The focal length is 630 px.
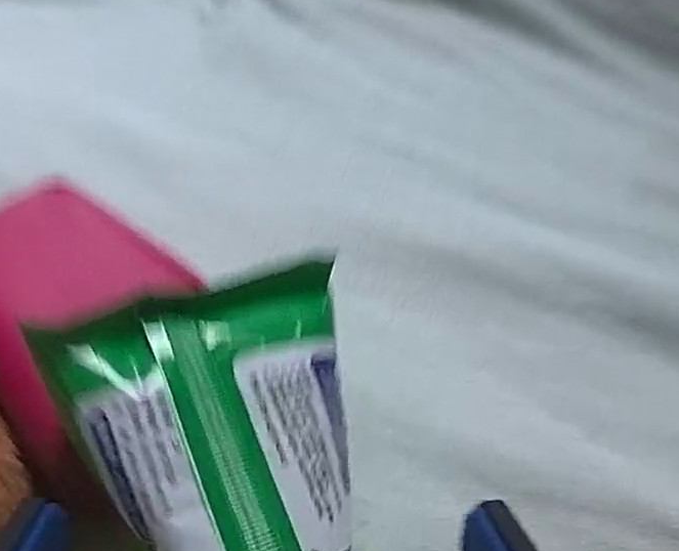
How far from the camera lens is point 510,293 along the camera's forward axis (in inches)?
7.82

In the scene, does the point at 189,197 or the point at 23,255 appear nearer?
the point at 23,255

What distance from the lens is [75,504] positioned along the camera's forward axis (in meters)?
0.131

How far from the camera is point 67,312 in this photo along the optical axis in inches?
5.46

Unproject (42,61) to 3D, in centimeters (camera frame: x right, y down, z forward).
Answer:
(-14.9, -11.5, 28.6)

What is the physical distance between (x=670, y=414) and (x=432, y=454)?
0.261 ft

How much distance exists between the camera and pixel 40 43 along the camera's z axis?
0.983 feet

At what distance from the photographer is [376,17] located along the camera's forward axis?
0.316 m

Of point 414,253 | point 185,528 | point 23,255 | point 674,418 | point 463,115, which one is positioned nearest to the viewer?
point 185,528

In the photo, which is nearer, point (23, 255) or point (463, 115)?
point (23, 255)

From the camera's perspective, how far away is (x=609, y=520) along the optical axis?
0.489ft

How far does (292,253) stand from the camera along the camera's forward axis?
0.204 meters

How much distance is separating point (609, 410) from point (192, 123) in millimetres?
190

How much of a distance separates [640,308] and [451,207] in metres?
0.076

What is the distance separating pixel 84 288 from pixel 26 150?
128mm

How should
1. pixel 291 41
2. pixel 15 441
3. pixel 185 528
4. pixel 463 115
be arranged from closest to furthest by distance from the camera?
1. pixel 185 528
2. pixel 15 441
3. pixel 463 115
4. pixel 291 41

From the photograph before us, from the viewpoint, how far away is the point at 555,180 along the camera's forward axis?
237 millimetres

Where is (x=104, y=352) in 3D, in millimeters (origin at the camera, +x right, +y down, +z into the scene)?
(-45, 14, 113)

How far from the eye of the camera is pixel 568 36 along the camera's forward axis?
0.312 m

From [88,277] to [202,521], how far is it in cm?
7.2

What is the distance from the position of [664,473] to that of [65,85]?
291 millimetres

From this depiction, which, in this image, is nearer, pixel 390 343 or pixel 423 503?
pixel 423 503

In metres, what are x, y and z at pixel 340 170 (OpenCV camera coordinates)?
(0.001, -0.039, 0.233)
